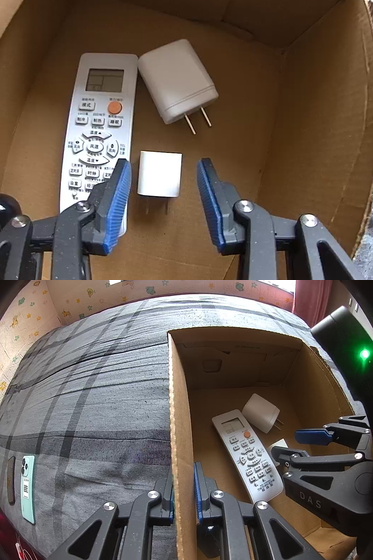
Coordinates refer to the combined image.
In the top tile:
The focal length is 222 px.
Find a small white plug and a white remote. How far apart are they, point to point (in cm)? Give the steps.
Small white plug: at (159, 175), depth ≈ 13.6 cm
White remote: at (97, 124), depth ≈ 14.5 cm
Gap across the image ≈ 5.2 cm
Depth gap = 14.5 − 13.6 = 0.9 cm
Total distance = √(gap across the image² + depth gap²) = √(5.2² + 0.9²) = 5.3 cm
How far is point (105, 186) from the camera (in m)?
0.096
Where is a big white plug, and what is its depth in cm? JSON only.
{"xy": [178, 83], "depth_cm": 14.7}
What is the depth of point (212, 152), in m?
0.165
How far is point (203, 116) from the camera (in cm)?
16.9
